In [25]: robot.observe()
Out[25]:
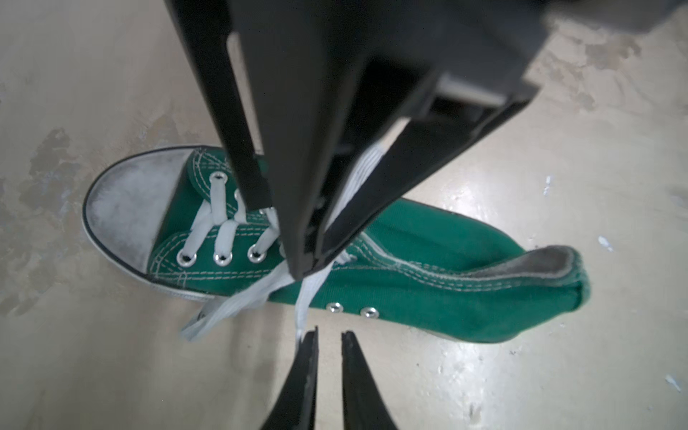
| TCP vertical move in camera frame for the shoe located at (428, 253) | Up. |
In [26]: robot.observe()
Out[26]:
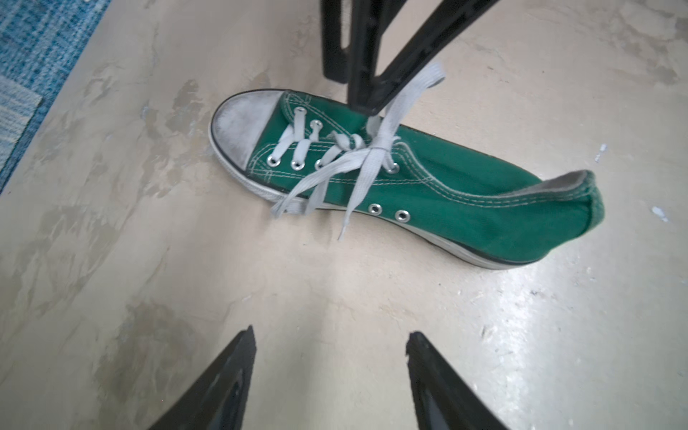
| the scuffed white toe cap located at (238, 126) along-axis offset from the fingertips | 0.13 m. |
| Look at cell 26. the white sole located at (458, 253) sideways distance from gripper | Right by 0.09 m. |
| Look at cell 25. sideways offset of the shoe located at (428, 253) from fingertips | Right by 0.05 m. |
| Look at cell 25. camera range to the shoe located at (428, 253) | 0.13 m. |
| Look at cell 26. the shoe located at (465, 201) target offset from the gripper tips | Right by 0.08 m, up by 0.03 m, forward by 0.07 m. |
